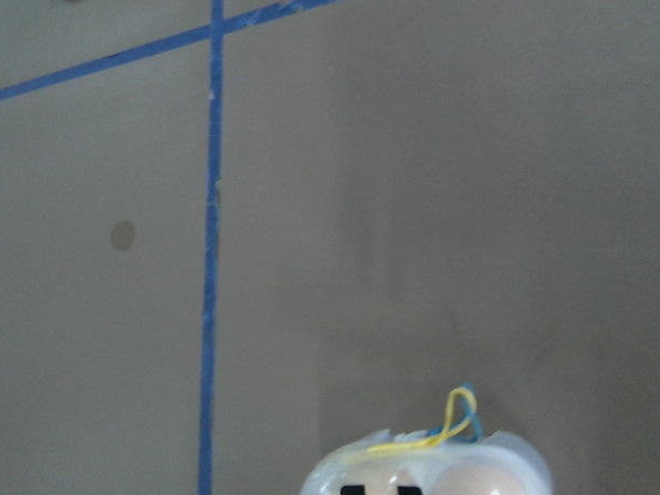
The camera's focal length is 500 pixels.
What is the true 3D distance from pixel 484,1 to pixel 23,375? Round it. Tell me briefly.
approx 41 cm

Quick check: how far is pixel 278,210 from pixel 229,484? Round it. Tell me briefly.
Looks like 16 cm.

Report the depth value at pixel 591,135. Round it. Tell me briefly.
Approximately 23 cm.

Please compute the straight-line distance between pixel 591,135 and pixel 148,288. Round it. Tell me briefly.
They're about 28 cm apart.

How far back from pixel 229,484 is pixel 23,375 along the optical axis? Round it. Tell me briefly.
By about 9 cm.

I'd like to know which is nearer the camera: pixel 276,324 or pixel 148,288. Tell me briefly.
That's pixel 276,324.

